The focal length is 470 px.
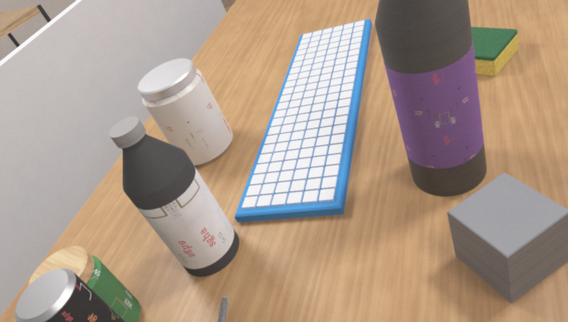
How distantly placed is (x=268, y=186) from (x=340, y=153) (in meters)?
0.095

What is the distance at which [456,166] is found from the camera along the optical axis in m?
0.450

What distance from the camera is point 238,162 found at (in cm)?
64.9

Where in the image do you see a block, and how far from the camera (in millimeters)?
(510, 235), 349 millimeters

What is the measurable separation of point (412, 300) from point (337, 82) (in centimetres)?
36.2

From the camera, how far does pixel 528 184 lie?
454mm

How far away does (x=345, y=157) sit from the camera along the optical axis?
556mm

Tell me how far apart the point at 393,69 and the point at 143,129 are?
23.0 centimetres

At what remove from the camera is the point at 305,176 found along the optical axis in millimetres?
551

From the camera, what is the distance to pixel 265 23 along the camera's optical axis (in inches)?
38.98

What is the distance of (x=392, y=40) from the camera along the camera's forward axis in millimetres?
382

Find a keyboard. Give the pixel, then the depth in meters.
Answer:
(311, 129), 0.617 meters

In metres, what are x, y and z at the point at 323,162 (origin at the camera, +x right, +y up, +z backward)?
(0.047, -0.002, -0.558)

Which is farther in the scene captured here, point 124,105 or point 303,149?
point 124,105

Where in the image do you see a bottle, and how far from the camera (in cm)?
(174, 200), 44.5 cm

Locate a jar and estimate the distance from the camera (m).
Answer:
(185, 110), 0.614 m

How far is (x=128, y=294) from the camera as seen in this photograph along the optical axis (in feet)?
1.603

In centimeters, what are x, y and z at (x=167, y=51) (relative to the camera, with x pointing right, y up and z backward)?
(-28.0, 26.2, -112.4)

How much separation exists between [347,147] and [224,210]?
171 mm

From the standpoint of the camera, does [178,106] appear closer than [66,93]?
Yes

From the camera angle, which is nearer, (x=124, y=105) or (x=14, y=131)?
(x=14, y=131)
